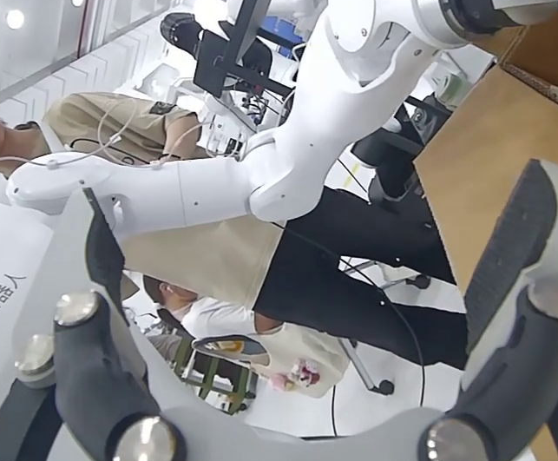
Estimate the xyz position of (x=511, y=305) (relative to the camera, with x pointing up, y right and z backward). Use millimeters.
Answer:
(-14, 42, -76)

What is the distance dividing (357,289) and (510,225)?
106.5cm

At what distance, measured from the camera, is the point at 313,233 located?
3.704ft

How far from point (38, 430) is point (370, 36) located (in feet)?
1.05

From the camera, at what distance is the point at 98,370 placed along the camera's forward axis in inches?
2.99

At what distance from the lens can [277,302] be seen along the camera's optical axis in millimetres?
1084

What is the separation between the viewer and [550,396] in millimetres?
68

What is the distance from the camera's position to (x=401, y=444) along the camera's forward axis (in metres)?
0.07

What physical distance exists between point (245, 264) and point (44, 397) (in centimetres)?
91.0

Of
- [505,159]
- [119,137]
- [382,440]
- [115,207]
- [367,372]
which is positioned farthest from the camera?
[367,372]

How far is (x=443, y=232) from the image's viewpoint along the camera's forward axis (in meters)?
0.29

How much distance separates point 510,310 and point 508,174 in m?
0.22

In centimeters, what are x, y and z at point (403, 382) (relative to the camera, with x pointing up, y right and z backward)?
(-54.5, 44.5, -159.7)

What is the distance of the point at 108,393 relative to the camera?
73mm

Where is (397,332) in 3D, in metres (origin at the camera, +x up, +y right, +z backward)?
(-0.270, 0.309, -1.150)

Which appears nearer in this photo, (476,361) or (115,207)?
(476,361)

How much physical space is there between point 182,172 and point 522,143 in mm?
432

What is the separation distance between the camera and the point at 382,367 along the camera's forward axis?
5.619 feet

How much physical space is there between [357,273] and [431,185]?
136.3 cm

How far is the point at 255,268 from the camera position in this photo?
997mm

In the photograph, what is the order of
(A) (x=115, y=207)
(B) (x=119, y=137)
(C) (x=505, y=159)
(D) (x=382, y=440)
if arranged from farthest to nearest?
1. (B) (x=119, y=137)
2. (A) (x=115, y=207)
3. (C) (x=505, y=159)
4. (D) (x=382, y=440)

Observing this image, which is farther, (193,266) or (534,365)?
(193,266)
